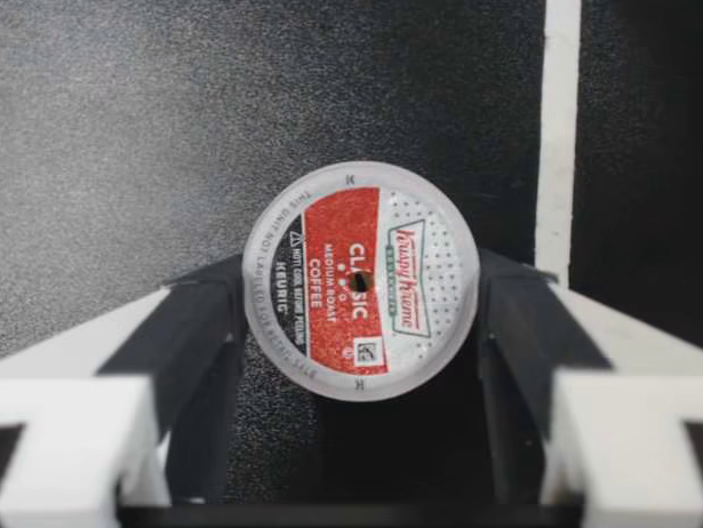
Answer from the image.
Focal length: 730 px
<question>Estimate the distance between the camera and the point at <95, 240>. Use centimeters.</question>
<answer>19.4 centimetres.</answer>
<question>need distance the point at <212, 252> to the point at <116, 264>
Use centimeters.</question>
<answer>2.6 centimetres.</answer>
<question>Would the point at <116, 264> be more than 10 centimetres from the camera in this shot?</question>
<answer>Yep.</answer>
<question>What depth does the camera see the point at <212, 252> at? Use centimeters.</question>
<answer>19.2 centimetres.</answer>
<question>Please give distance of the point at <44, 111> from the point at <95, 240>. Use centimeters.</question>
<answer>3.9 centimetres.</answer>
<question>Please estimate how far the point at <54, 178> lies from the point at <257, 365>. Use centimeters.</question>
<answer>7.5 centimetres.</answer>
<question>Depth estimate for the point at <44, 111>, please. Use centimeters.</question>
<answer>19.8 centimetres.</answer>
